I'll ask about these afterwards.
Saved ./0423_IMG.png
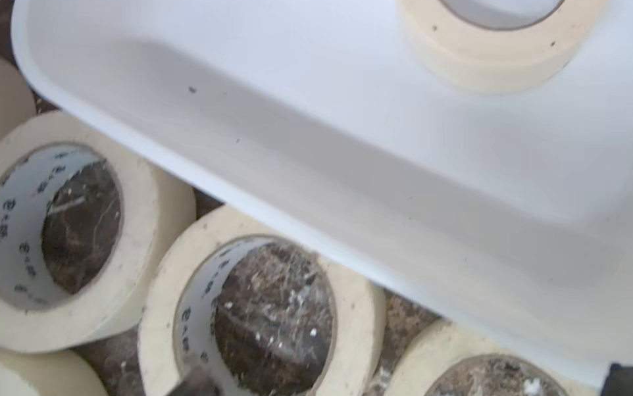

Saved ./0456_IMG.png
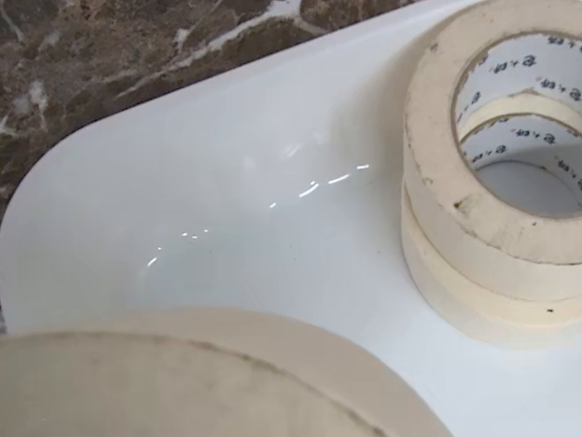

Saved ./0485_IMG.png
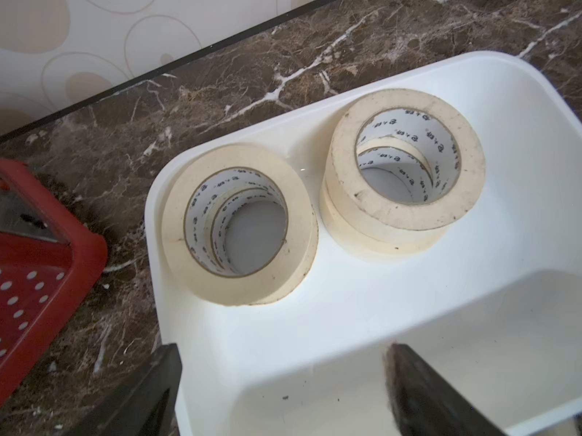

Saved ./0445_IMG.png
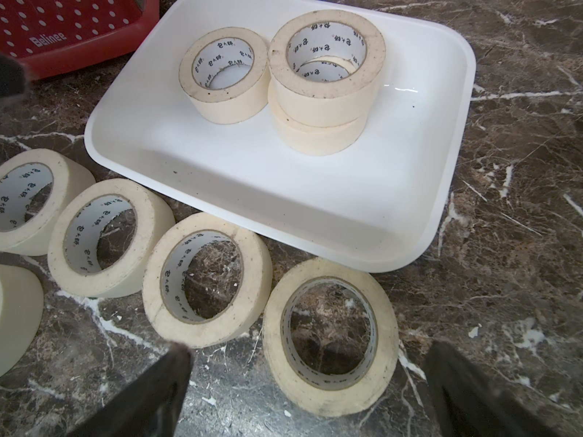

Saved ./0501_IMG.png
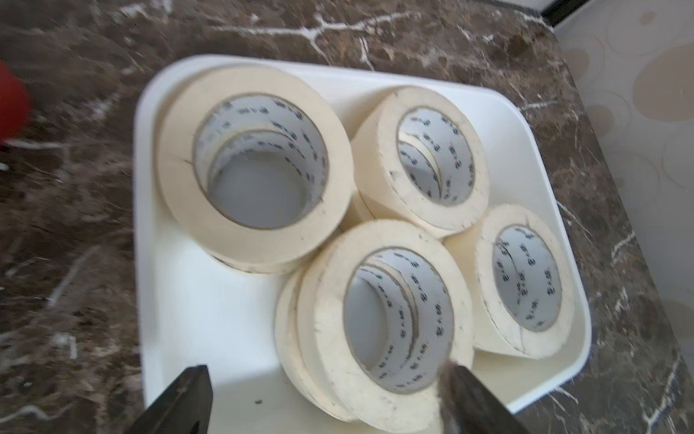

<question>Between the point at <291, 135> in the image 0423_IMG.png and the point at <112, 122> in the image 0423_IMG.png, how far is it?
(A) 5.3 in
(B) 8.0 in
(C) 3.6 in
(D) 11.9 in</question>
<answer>(C)</answer>
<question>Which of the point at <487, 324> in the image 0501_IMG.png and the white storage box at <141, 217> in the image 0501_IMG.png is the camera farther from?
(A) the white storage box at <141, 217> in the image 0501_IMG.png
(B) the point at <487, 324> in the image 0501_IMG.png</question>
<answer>(B)</answer>
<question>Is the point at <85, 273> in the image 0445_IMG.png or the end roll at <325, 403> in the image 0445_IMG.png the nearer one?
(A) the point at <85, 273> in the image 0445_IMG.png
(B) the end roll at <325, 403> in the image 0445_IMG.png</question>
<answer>(B)</answer>
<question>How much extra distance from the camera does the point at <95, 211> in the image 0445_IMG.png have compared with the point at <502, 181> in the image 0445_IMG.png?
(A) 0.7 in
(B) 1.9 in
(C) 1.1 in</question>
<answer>(B)</answer>
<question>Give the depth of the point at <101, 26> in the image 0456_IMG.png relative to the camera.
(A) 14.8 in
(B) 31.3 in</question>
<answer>(A)</answer>
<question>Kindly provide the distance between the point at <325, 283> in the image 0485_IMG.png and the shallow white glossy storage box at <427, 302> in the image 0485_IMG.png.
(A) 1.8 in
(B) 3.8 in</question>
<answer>(B)</answer>
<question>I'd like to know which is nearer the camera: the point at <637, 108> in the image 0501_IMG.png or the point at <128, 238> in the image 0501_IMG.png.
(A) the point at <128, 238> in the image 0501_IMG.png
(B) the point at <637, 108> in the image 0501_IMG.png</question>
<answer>(A)</answer>
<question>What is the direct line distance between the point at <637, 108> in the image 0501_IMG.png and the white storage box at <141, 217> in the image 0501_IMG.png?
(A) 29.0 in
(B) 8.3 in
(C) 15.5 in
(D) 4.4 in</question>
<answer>(A)</answer>
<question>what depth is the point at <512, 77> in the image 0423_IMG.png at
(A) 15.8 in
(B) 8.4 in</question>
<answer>(B)</answer>
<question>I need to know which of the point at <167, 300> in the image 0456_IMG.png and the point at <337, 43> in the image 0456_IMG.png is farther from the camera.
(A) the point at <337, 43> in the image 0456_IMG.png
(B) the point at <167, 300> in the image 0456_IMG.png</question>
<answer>(B)</answer>
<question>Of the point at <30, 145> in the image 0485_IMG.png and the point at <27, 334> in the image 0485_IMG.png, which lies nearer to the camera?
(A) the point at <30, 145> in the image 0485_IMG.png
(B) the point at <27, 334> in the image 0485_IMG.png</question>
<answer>(B)</answer>
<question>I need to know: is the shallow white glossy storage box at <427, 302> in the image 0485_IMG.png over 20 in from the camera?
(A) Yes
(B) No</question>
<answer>(B)</answer>
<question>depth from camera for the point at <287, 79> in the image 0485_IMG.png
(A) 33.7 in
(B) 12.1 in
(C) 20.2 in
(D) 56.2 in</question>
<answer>(B)</answer>
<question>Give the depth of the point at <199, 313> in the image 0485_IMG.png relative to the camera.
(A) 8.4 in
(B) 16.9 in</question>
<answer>(A)</answer>
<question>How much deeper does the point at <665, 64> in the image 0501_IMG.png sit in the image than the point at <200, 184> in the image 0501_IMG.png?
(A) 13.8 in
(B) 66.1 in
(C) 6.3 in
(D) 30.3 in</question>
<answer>(A)</answer>
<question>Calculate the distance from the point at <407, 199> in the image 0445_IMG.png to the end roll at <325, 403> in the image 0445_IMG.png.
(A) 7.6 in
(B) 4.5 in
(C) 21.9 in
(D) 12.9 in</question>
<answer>(A)</answer>
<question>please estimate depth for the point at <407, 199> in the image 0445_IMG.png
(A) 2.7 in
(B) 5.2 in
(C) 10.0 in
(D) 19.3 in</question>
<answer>(C)</answer>
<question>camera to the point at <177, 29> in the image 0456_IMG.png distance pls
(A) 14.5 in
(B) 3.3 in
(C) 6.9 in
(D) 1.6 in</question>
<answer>(A)</answer>
